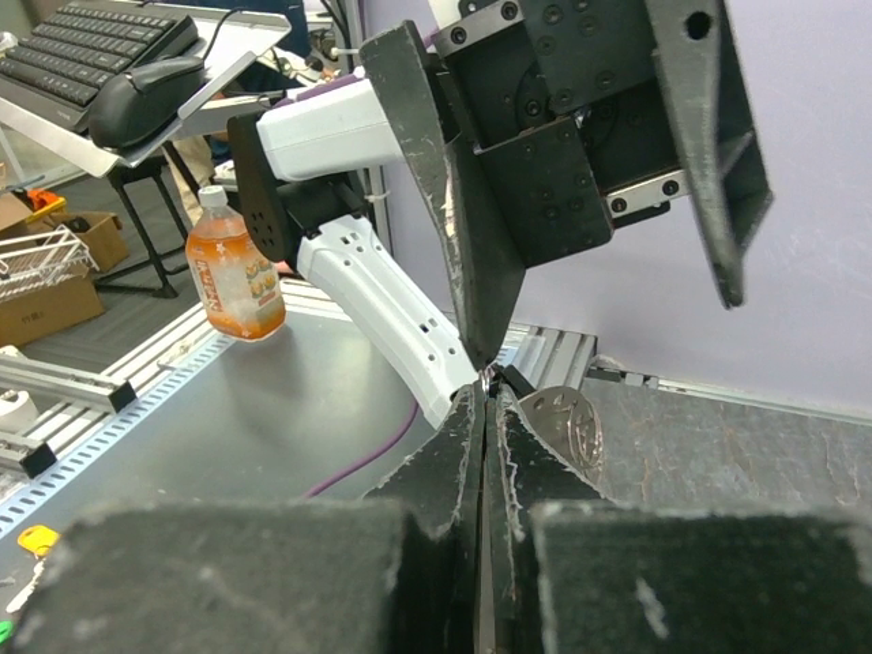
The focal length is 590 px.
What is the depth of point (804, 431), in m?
0.63
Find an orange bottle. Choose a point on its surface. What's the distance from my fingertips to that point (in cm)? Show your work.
Where the fingertips would meet: at (486, 395), depth ≈ 15.0 cm
Orange bottle: at (233, 271), depth ≈ 72.9 cm
Ahead = object depth − fingertip depth = 72.9 − 15.0 = 57.9 cm
Right of the fingertips ≈ -32.0 cm
Down from the fingertips ≈ -8.8 cm
Distance = √(ahead² + right² + down²) = √(57.9² + (-32.0)² + (-8.8)²) = 66.7 cm
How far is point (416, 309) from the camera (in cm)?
49.9
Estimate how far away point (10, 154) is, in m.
3.29
